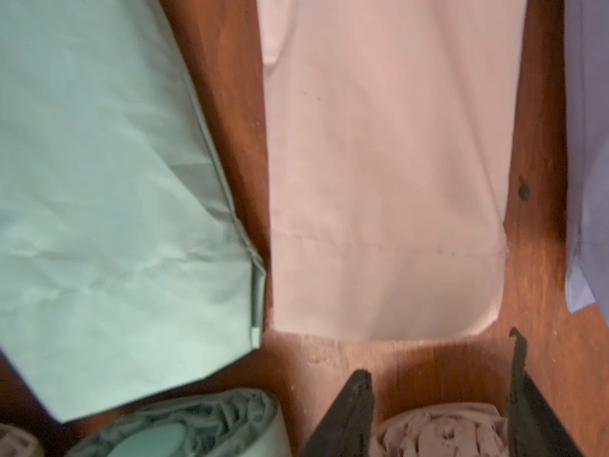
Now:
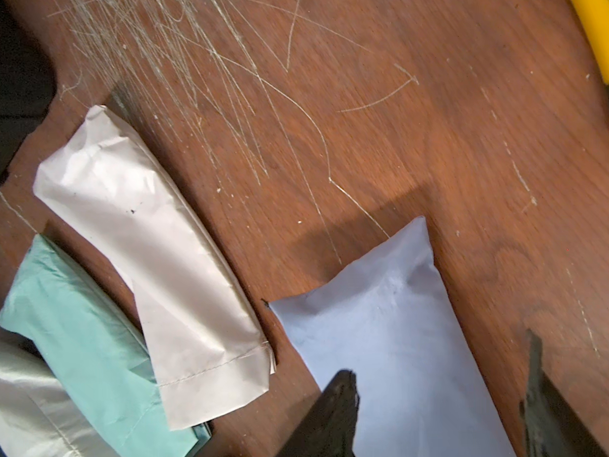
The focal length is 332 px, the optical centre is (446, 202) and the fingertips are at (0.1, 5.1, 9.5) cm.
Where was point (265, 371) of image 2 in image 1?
[490, 288]
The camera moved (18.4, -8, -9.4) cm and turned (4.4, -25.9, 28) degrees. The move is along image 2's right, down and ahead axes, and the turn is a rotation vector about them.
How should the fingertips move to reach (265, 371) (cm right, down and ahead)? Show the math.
Same point in image 1: (490, 288)
Lens distortion: small
Without the rotation = (490, 288) rotated by (-4.4, 25.9, -28) degrees = (718, 256)
Shift in x = 718 − 265 = 453 px
Pixels from centre = 718 − 446 = 272 px
Depth = (focal length × move right − pixels from centre × move ahead) ÷ shift = (332 × 18.4 − 272 × (-9.4)) ÷ 453 = (6108.8 − (-2556.8)) ÷ 453 = 8665.6 ÷ 453 = 19.1 cm
Right of the camera ≈ -10.4 cm
Down from the camera ≈ 9.1 cm
Offset = (right, down, depth) − fingertips = (-10.4, 9.1, 19.1) − (0.1, 5.1, 9.5) = (-10.5, 4.0, 9.6) cm
Between the fingers? no
